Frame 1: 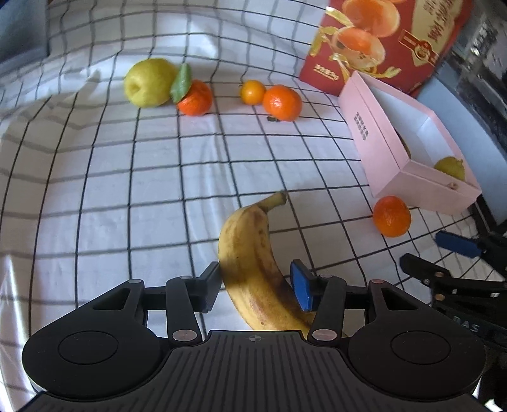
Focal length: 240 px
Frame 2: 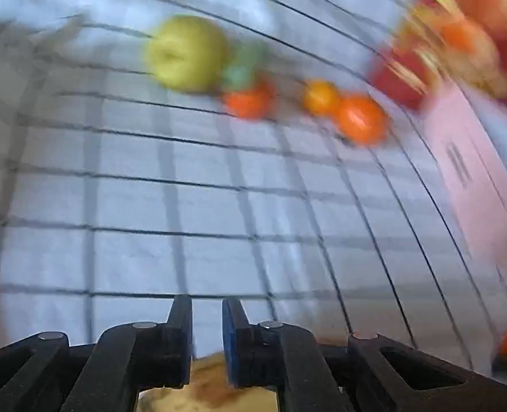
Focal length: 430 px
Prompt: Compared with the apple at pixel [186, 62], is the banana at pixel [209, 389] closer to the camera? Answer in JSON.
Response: {"value": true}

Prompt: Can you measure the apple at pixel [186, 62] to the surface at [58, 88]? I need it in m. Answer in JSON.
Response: {"value_m": 0.092}

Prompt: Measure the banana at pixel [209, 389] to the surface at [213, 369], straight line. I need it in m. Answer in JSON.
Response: {"value_m": 0.007}

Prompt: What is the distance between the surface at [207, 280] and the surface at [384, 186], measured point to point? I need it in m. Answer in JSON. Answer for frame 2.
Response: {"value_m": 0.192}

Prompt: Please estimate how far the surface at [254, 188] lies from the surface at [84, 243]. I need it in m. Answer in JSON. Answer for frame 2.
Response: {"value_m": 0.120}

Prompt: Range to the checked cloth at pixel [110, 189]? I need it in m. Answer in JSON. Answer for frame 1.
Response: {"value_m": 0.182}

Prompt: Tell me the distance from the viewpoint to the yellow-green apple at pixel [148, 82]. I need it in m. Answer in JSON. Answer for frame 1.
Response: {"value_m": 0.203}

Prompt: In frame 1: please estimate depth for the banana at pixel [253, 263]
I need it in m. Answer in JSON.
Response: {"value_m": 0.134}

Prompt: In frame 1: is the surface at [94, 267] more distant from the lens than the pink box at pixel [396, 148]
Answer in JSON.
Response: {"value": false}

